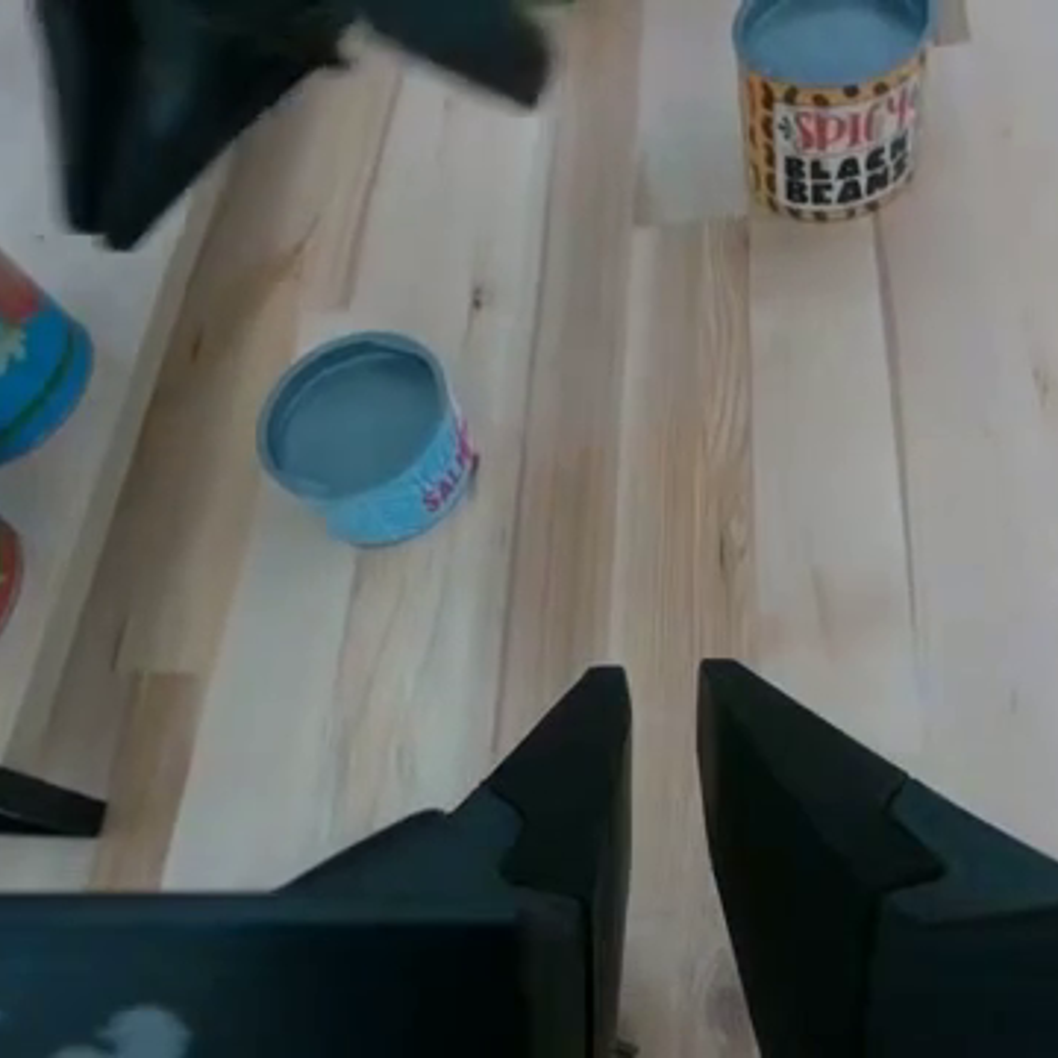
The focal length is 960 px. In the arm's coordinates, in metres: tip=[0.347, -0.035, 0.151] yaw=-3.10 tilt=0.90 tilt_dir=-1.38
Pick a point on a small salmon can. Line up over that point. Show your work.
Small salmon can: pixel (368, 451)
Where the gripper would land: (731, 925)
Gap right in the picture ≈ -0.104 m
Gap up in the picture ≈ 0.144 m
Picture right, in the arm's axes = (cos(yaw), sin(yaw)) = (cos(-3.10), sin(-3.10)) = (-0.999, -0.042)
Picture up, in the arm's axes = (-sin(yaw), cos(yaw)) = (0.042, -0.999)
Move = gap right × picture right + gap up × picture up = -0.104 × (-0.999, -0.042) + 0.144 × (0.042, -0.999) = (0.110, -0.139) m
Goal = tip + move = (0.347, -0.035) + (0.110, -0.139) = (0.457, -0.174) m
Distance to move = √(0.110² + (-0.139)²) = 0.177 m
Already lined up (within 0.02 m)? 0.177 ≥ 0.02, so no
